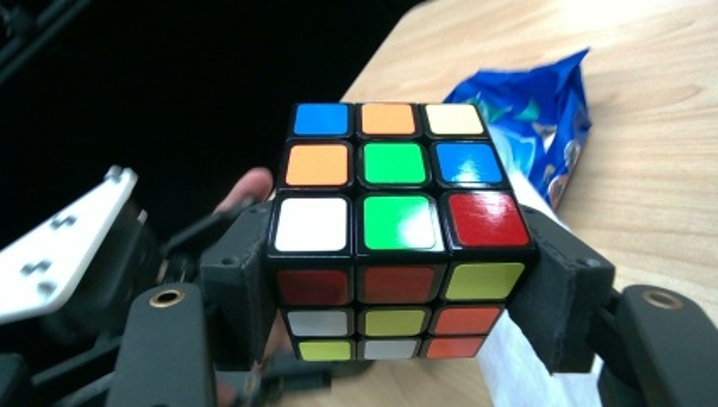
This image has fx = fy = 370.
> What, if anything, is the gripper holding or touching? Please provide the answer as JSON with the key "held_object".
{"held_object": "puzzle cube"}
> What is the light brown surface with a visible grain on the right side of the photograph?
A wooden tabletop
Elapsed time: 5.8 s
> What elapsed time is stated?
The stated elapsed time is 5.8 s.
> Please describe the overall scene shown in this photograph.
A puzzle cube with scrambled colours is positioned between two dark gripper jaws above a light wooden surface. A crumpled, shiny blue item and some white material lie behind it on the right. The upper left background is very dark, and part of a person's hand is visible on the left.
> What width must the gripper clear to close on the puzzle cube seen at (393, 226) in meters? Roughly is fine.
0.06
